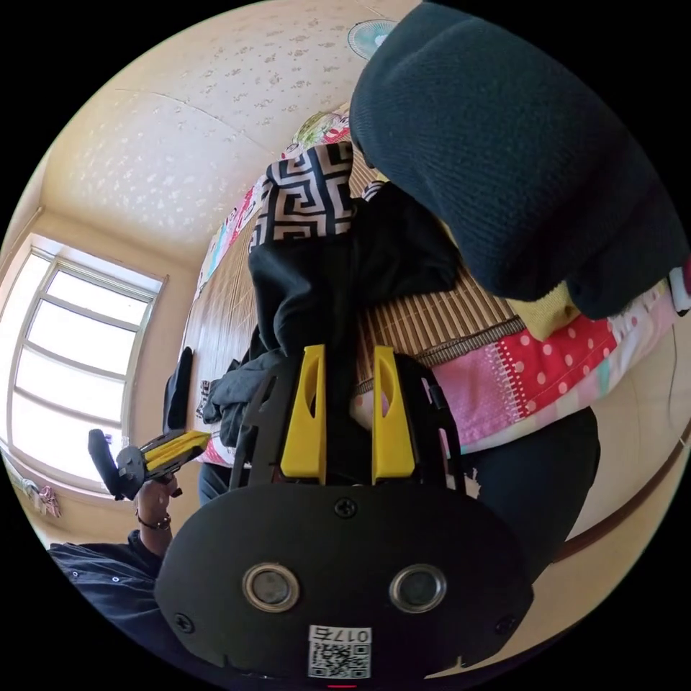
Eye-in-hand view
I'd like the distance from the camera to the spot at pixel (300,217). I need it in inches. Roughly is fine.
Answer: ~7 inches
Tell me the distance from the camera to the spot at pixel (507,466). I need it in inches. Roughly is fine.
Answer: ~5 inches
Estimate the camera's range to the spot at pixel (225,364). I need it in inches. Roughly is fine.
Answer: ~19 inches
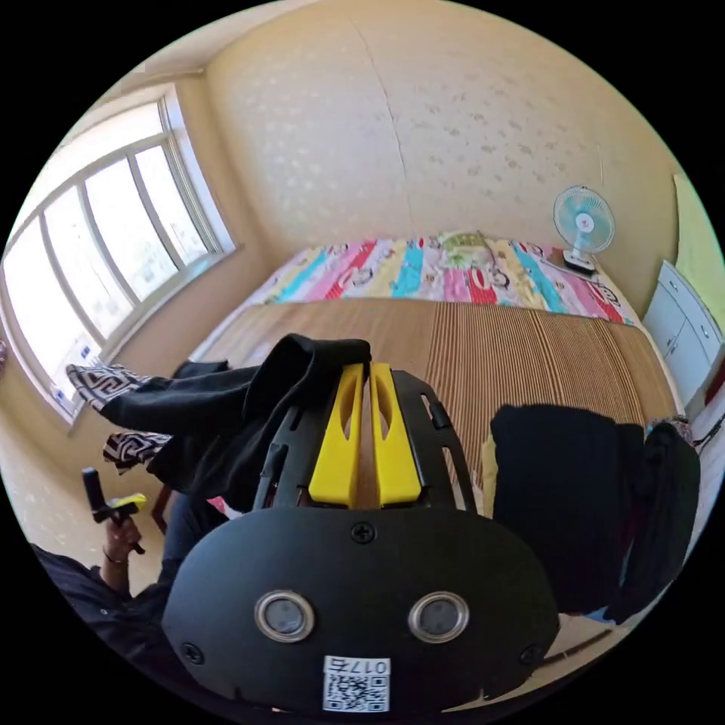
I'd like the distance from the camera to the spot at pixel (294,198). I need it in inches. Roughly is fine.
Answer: ~54 inches
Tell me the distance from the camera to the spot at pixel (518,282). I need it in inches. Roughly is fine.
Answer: ~31 inches
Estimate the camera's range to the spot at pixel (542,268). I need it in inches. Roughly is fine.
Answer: ~33 inches
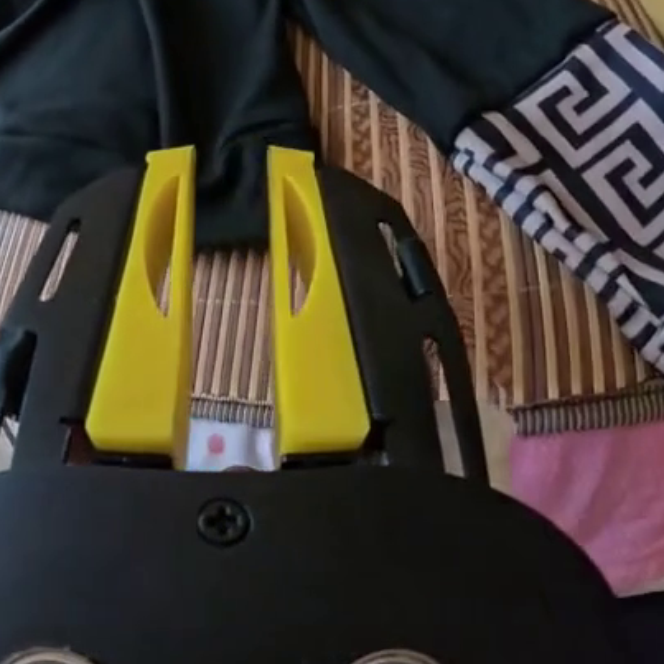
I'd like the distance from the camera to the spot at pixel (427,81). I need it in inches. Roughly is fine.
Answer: ~8 inches
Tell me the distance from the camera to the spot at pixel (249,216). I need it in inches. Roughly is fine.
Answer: ~9 inches
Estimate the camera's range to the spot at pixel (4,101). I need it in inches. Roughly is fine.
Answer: ~11 inches
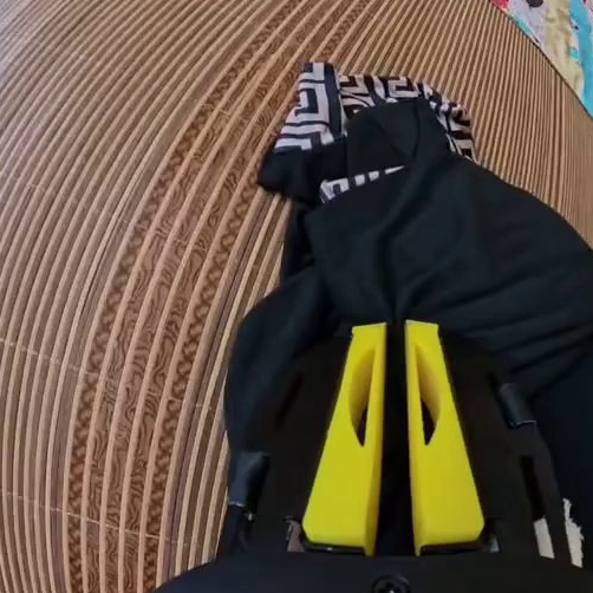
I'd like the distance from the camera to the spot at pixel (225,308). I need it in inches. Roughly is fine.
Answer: ~9 inches
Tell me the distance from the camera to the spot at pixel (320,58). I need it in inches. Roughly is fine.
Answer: ~10 inches
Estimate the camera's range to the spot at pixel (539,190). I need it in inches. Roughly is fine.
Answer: ~14 inches
